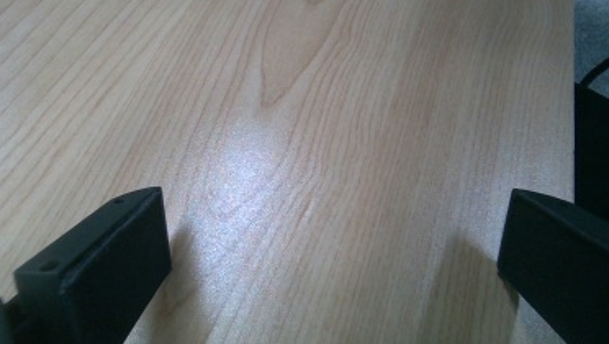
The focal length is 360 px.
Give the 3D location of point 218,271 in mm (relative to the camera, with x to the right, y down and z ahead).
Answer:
(-24, 28, 98)

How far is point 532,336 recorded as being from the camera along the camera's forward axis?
9.0cm

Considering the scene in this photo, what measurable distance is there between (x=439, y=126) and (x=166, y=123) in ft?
0.304

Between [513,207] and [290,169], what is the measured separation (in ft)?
0.203

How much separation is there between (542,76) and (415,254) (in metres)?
0.087

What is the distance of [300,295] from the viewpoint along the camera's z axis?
0.311 feet

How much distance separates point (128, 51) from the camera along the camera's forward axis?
0.137m

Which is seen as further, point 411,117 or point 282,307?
point 411,117

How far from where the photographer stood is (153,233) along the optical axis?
77 mm

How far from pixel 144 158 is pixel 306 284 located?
0.215 ft

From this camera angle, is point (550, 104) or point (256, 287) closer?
point (256, 287)

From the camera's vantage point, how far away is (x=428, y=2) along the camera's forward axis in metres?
0.150

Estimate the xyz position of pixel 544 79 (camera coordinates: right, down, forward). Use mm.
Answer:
(88, -34, 130)

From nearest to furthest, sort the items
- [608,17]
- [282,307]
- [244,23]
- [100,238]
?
[100,238] → [282,307] → [244,23] → [608,17]

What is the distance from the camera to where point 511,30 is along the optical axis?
0.467 ft

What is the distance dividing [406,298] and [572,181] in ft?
0.219

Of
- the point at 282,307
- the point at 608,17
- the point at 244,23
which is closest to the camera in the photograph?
the point at 282,307

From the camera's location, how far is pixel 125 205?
7.4 cm

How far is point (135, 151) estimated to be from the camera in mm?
116

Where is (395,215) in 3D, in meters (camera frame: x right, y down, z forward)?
(0.027, 0.013, 0.106)

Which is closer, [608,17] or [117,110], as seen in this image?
[117,110]

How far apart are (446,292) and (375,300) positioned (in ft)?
0.063

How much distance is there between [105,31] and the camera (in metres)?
0.142
